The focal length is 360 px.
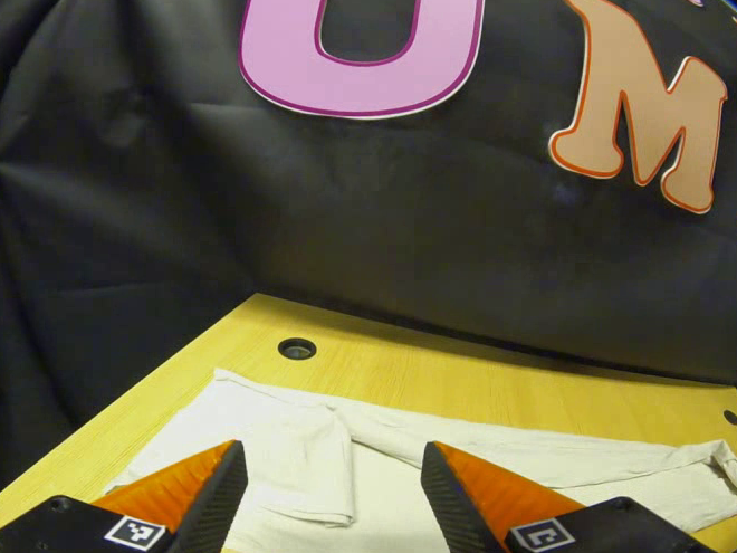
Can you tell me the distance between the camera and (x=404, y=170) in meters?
0.38

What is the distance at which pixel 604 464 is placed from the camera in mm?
301

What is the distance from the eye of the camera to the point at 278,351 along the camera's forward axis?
1.524ft

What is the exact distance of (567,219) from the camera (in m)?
0.38

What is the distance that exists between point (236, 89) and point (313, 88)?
3.92 inches

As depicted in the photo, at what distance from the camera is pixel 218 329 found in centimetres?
49.3

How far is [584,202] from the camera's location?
0.36m

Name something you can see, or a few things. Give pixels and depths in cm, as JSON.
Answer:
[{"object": "pale trousers", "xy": [399, 490], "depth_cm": 27.2}]

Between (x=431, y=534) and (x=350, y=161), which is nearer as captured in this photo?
(x=431, y=534)

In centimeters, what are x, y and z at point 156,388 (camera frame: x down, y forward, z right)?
(14.9, 35.2, -25.1)

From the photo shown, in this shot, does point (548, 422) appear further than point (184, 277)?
No

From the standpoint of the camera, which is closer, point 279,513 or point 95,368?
point 279,513

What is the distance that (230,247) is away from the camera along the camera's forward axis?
1.691 feet

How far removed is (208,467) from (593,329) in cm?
52.1

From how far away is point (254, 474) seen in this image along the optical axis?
9.98 inches

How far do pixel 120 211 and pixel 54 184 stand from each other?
0.431 ft

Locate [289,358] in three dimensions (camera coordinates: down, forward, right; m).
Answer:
(0.123, 0.455, -0.104)

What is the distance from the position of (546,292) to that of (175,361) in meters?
0.50
